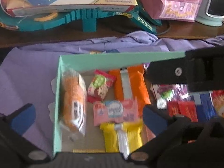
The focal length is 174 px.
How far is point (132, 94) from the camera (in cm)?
27.7
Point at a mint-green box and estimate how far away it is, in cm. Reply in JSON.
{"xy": [63, 62], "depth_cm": 32.0}
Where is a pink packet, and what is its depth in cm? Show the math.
Pixel: (116, 109)
Endpoints: (114, 100), (116, 123)
Size in the image = √((116 - 114)² + (123 - 100)²) = 23 px
Actual size ≈ 3.6 cm
Depth = focal length · actual size / size in the image = 174 · 3.6 / 23 = 27.2 cm
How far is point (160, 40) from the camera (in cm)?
44.5
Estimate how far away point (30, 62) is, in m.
0.374
